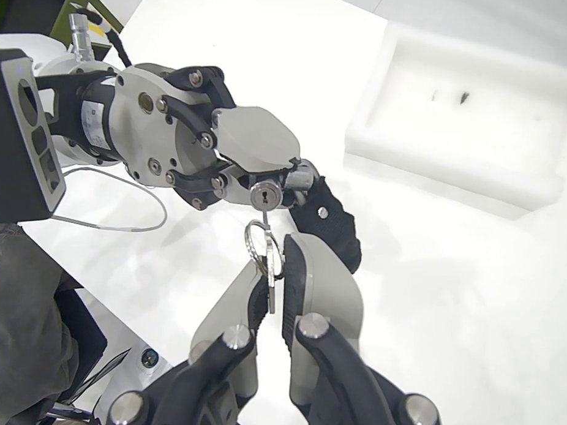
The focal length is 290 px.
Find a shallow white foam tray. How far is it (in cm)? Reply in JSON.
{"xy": [455, 127], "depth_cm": 36.7}
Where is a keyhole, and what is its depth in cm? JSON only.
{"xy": [264, 195], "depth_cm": 18.1}
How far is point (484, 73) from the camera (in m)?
0.341
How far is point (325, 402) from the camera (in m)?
0.081
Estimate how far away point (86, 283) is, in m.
0.483
